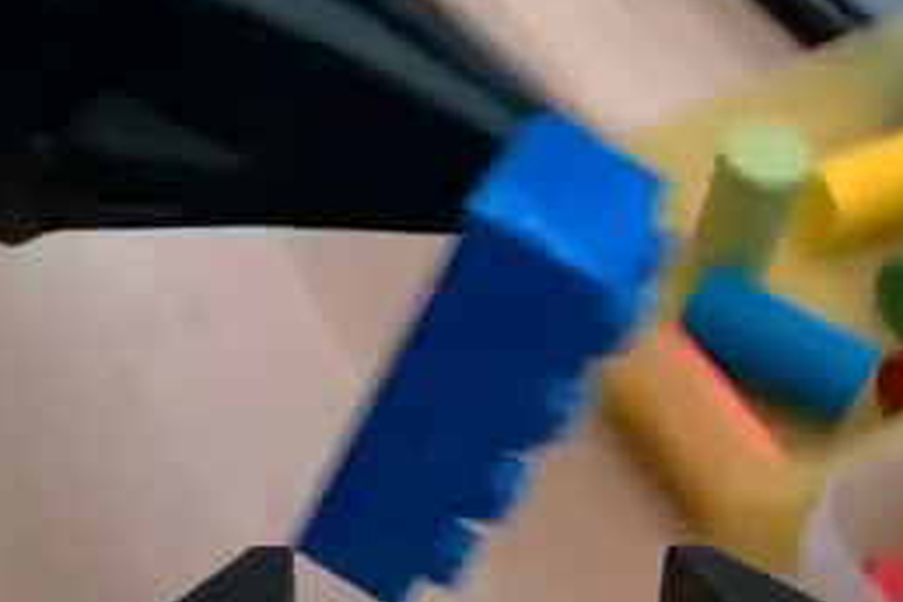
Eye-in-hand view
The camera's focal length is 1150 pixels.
For the big blue block at 561,250, is its width over 0.9 centimeters?
=> yes
I'm curious how long the big blue block at 561,250 is. Use cm. Leave out the unit.
=> 6.3
What depth does the camera see the big blue block at 561,250 at? Use cm. Leave out the unit.
=> 12.1
